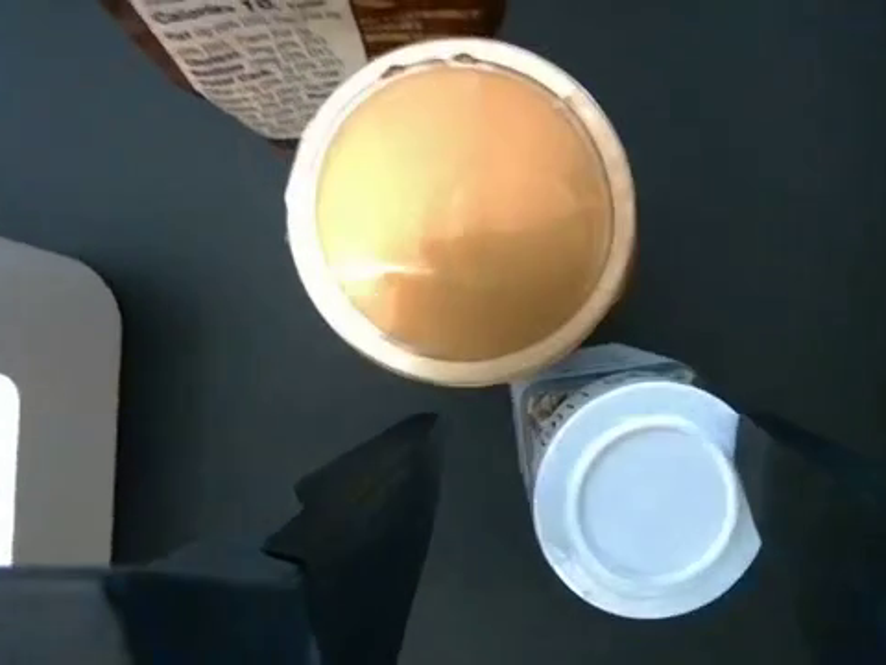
Q: how far are the fingertips from the yellow-topped tub at (462, 204)? Write numbers in words.
forty-eight millimetres
Q: how far are the fingertips from the white-capped jar at (643, 490)? Write numbers in words.
fourteen millimetres
